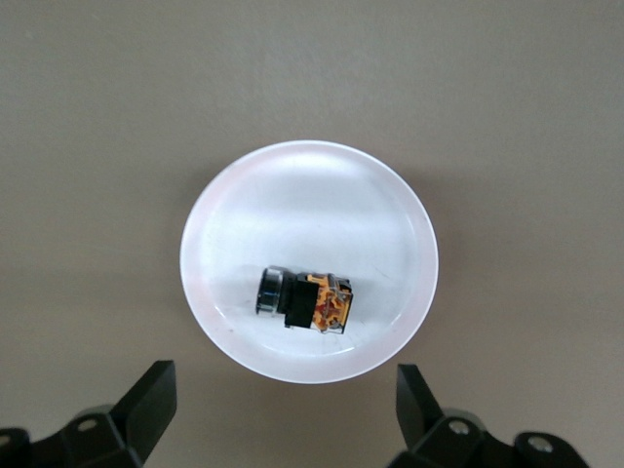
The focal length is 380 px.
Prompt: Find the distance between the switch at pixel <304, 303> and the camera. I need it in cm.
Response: Approximately 26.7 centimeters.

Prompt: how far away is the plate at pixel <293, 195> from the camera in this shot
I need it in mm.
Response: The camera is 275 millimeters from the plate at pixel <293, 195>.

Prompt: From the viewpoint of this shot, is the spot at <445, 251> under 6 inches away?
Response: nope

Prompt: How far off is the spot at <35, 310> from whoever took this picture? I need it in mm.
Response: I'd estimate 307 millimeters.

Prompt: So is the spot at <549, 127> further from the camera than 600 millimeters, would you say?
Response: nope

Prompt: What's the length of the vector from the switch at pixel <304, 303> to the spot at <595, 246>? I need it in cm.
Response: My estimate is 22.0 centimeters.

